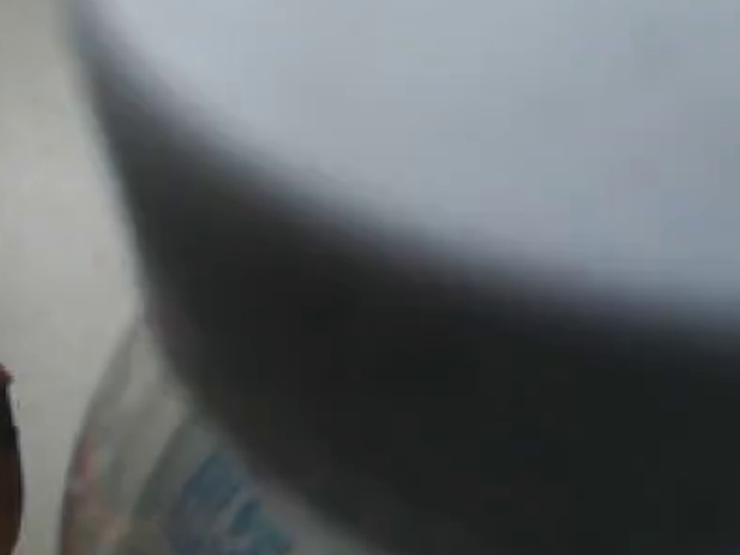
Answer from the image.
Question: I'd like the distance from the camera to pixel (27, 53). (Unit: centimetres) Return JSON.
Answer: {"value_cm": 32.4}

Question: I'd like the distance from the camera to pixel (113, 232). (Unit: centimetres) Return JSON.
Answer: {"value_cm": 28.5}

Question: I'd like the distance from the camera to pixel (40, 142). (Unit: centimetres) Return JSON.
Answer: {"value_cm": 30.2}

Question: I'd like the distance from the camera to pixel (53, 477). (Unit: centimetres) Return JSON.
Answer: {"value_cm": 24.4}

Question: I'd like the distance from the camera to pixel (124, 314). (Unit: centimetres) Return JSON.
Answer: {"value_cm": 26.9}

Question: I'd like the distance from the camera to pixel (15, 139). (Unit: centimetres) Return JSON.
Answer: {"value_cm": 30.3}

